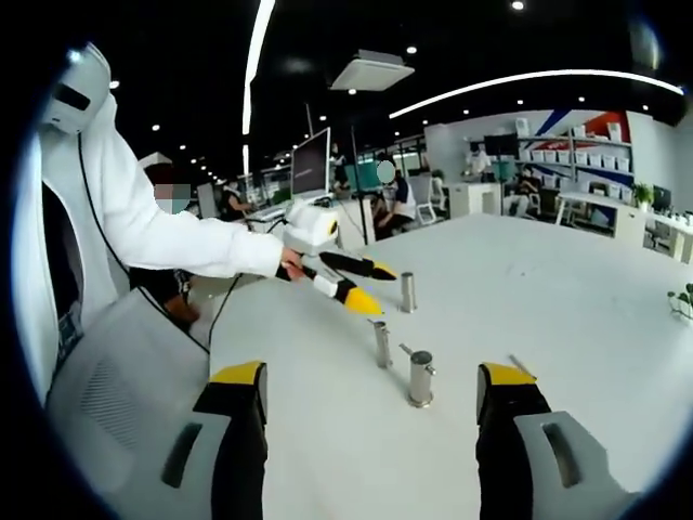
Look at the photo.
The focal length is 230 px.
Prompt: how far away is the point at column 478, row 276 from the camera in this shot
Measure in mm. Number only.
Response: 430

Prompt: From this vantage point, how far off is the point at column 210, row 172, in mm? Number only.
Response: 3979

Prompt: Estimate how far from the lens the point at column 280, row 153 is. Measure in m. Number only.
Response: 4.230

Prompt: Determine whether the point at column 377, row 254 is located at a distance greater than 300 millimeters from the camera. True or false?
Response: true

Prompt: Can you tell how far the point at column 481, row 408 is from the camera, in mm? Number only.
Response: 77

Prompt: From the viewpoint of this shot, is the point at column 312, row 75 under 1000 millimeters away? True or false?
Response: false

